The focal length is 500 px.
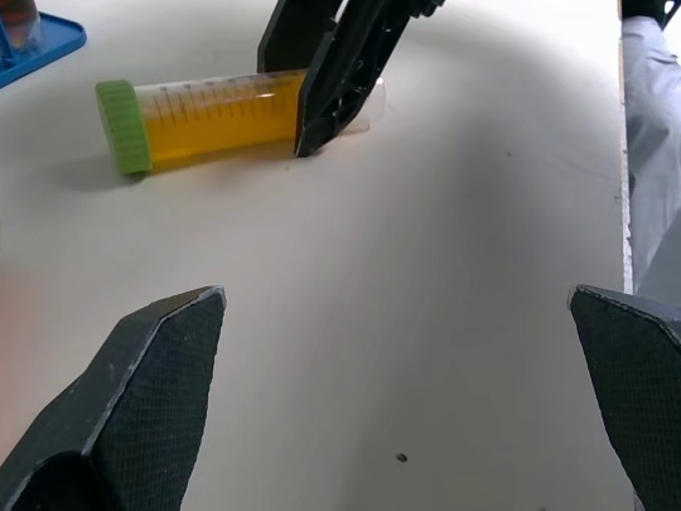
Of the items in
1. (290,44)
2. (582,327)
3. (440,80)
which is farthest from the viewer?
(440,80)

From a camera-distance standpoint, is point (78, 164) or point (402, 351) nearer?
point (402, 351)

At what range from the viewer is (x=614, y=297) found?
0.09m

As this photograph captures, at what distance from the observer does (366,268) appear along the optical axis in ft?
0.56

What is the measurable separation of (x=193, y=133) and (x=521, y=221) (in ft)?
0.44

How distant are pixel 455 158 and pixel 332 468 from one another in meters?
0.15

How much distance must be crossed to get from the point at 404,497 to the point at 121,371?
0.08m

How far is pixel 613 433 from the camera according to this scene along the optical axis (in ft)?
0.28

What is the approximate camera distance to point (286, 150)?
21.7 centimetres

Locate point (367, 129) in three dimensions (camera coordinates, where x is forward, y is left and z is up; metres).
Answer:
(0.235, -0.013, 0.059)

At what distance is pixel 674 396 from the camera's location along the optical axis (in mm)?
68

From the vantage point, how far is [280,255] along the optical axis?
0.569 ft

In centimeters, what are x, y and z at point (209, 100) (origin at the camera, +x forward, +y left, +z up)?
(19.5, 5.1, 6.0)

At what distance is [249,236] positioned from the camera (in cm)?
17.9

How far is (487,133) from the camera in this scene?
0.25 meters

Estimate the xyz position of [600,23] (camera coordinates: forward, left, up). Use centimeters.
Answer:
(38.3, -20.3, 18.2)

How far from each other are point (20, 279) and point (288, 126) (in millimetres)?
117

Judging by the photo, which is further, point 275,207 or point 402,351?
point 275,207

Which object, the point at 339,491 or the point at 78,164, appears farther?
the point at 78,164

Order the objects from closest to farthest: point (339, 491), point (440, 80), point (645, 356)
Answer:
point (645, 356)
point (339, 491)
point (440, 80)

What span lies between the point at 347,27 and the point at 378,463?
14.9 cm

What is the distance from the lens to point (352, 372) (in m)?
0.14

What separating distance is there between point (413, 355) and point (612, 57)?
29.9cm
